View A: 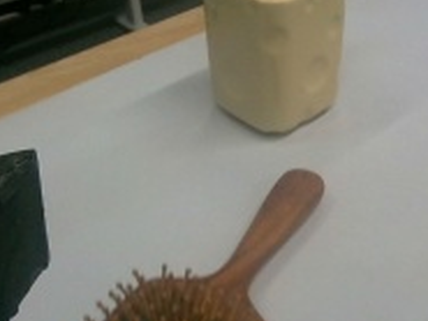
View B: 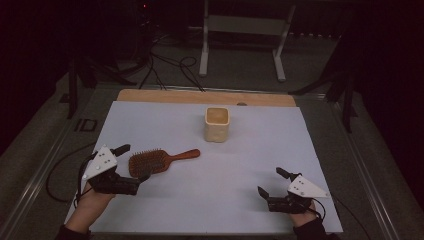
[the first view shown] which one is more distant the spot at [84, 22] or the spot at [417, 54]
the spot at [84, 22]
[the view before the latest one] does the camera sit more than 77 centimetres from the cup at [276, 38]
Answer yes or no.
no
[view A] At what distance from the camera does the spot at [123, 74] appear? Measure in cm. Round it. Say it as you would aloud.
forty-eight centimetres
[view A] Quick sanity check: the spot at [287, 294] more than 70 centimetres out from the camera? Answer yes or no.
no
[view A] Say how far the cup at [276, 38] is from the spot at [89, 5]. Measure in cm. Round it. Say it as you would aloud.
two hundred seven centimetres
